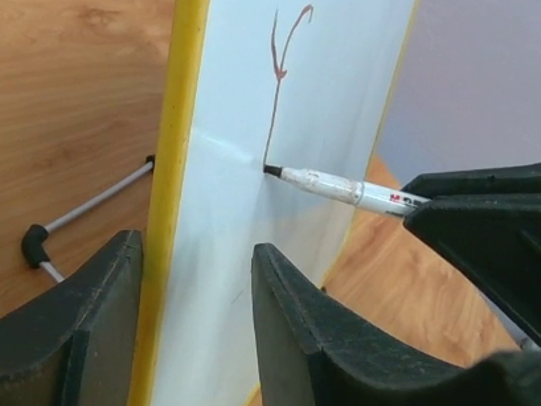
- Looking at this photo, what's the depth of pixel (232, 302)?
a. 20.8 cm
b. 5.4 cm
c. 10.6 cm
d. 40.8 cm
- a
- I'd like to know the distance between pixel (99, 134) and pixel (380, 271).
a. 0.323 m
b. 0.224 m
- a
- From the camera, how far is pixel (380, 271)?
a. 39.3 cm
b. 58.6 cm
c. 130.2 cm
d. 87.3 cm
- b
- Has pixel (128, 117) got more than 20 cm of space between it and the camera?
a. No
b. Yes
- b
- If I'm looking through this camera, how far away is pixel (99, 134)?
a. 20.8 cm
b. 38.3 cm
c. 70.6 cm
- b
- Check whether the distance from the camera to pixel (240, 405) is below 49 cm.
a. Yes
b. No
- a
